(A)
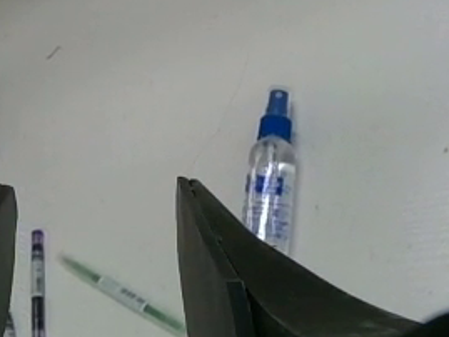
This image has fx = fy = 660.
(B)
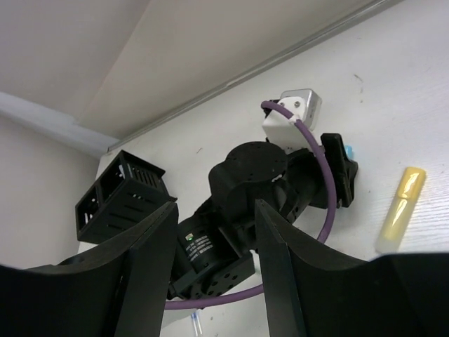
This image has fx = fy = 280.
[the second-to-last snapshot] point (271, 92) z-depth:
48.6 cm
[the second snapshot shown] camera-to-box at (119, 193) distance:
55.2 cm
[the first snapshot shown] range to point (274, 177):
45.2 cm
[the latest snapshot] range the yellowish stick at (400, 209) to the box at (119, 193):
47.8 cm
